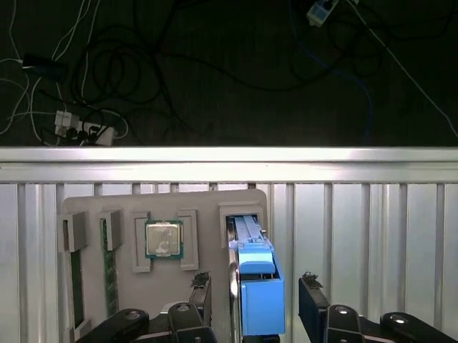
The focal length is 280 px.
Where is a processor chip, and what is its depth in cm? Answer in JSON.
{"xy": [162, 239], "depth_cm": 27.1}
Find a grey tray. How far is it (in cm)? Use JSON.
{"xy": [129, 207], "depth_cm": 28.1}
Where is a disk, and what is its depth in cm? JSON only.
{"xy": [248, 236], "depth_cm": 17.3}
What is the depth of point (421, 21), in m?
1.062
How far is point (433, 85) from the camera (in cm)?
107.9
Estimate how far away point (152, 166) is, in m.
0.290
